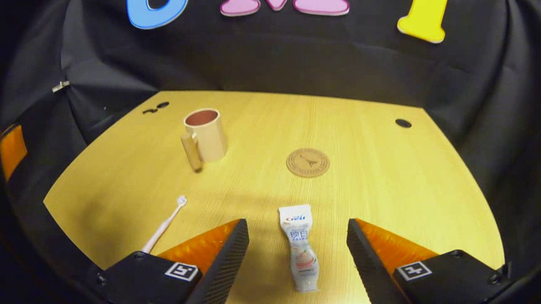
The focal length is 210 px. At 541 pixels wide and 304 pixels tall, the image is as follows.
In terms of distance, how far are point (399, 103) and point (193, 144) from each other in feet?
2.19

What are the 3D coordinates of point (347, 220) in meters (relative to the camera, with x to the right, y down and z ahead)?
(0.119, 0.128, 0.291)

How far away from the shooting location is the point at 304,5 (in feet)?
1.27

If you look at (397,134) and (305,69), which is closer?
(397,134)

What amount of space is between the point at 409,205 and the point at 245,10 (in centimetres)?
65.7

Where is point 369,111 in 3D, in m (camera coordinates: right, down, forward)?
(0.315, -0.147, 0.579)

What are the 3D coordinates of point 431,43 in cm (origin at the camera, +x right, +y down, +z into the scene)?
(46.6, -36.0, 36.9)

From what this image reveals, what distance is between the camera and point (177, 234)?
281mm

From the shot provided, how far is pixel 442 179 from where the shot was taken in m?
0.32

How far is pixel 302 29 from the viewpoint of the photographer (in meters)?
0.46

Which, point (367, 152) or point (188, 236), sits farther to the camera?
point (367, 152)

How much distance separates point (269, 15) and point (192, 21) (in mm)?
246

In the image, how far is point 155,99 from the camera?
0.73 metres

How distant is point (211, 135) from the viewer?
384 millimetres

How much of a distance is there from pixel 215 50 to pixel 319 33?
333 mm

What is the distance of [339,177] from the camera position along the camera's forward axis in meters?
0.37

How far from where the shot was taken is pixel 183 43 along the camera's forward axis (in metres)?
0.54

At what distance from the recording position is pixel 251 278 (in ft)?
0.74

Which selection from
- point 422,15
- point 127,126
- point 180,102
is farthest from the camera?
point 180,102

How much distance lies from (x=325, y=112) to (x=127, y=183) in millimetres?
577

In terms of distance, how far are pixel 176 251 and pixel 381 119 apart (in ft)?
2.02

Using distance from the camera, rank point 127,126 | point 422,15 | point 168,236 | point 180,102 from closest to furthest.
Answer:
point 168,236 → point 422,15 → point 127,126 → point 180,102

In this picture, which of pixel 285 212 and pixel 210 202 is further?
pixel 210 202
